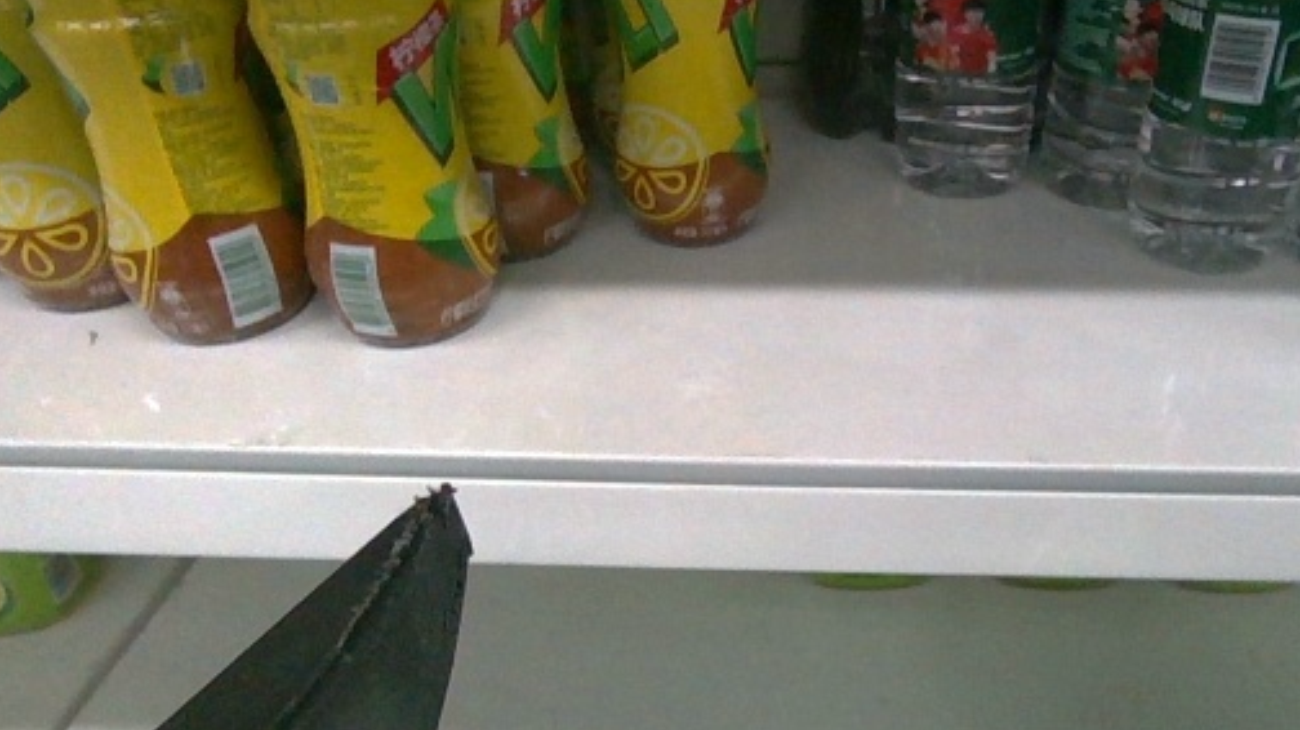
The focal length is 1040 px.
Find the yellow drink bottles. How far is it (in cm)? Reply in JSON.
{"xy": [370, 24], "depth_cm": 31.4}
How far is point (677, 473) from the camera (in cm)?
32.8
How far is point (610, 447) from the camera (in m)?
0.332
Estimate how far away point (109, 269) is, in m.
0.390
